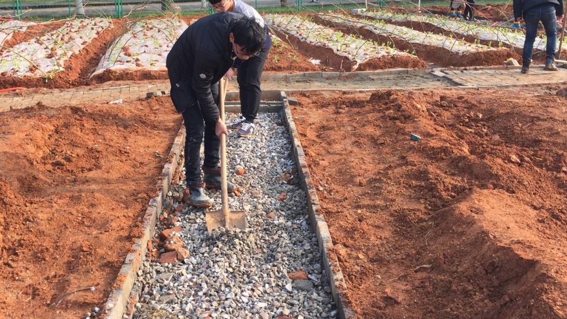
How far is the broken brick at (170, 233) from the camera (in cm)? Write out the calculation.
Endpoints: (160, 236), (180, 226)
Actual size: about 16.4 cm
Size in the image = sqrt((180 - 160)^2 + (236 - 226)^2) = 22 px
Focal length: about 550 px
Distance from the camera = focal length * actual size / size in the image = 550 * 16.4 / 22 = 410.0 cm
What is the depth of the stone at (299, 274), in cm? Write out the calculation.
Endpoints: (287, 275), (307, 275)
Actual size: about 12.8 cm
Size in the image = 307 - 287 = 20 px
Distance from the camera = focal length * actual size / size in the image = 550 * 12.8 / 20 = 352.0 cm
